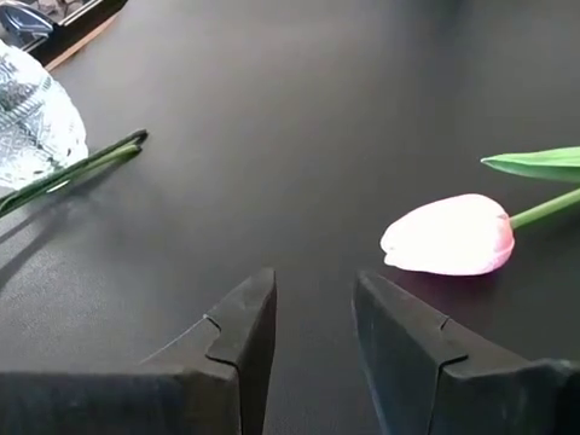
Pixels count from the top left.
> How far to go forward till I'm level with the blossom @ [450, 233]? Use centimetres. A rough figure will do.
4 centimetres.
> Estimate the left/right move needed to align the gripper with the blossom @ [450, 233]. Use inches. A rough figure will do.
Right: 2 inches.
